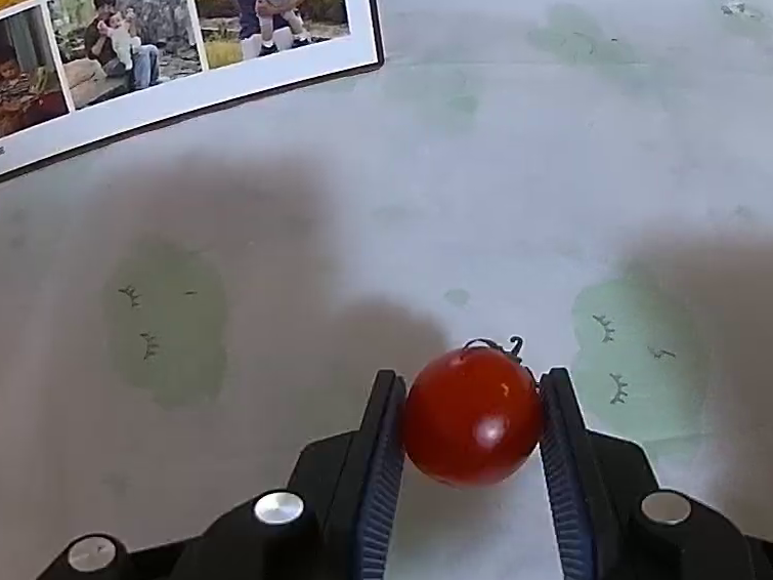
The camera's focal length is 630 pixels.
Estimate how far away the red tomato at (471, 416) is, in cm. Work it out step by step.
Real size ≈ 2.7 cm
Edge pixels: (471, 343), (471, 485)
Apparent size = 485 - 343 = 142 px
Depth = focal length × real size / apparent size = 630 × 2.7 / 142 = 12.0 cm
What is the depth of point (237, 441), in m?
0.163
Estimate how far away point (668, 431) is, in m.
0.170
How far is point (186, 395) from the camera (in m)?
0.171
